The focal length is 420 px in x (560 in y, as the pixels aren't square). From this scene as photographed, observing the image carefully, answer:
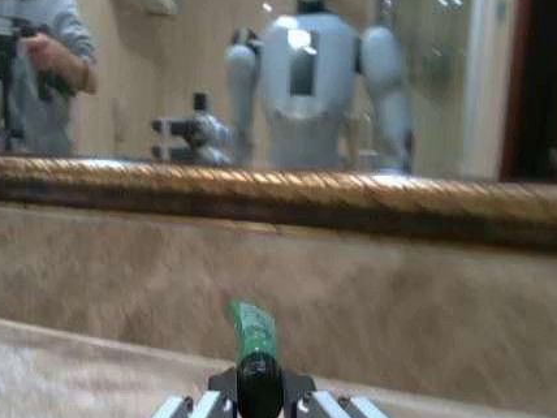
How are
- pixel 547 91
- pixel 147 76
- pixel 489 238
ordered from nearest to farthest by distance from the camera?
pixel 489 238, pixel 547 91, pixel 147 76

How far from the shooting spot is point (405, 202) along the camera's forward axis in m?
0.440

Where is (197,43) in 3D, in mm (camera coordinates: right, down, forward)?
(-556, -836, 2910)

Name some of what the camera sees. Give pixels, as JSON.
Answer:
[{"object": "green trash", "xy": [254, 328]}]

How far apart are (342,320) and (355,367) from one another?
0.041 metres

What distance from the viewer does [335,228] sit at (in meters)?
0.467

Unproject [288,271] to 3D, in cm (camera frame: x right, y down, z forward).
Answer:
(1.0, 5.3, 47.8)

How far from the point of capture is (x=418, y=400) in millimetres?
456

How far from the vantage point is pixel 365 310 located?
46.4 centimetres

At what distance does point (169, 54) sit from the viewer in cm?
293.3

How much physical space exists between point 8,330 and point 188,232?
27.9 centimetres

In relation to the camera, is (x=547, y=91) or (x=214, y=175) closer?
(x=214, y=175)

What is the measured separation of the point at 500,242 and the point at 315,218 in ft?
0.593

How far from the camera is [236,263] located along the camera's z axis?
48.9 centimetres

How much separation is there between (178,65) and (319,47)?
192.2 cm

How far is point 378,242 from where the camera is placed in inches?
18.09

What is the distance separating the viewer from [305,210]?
46.7cm

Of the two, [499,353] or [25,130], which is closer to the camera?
[499,353]
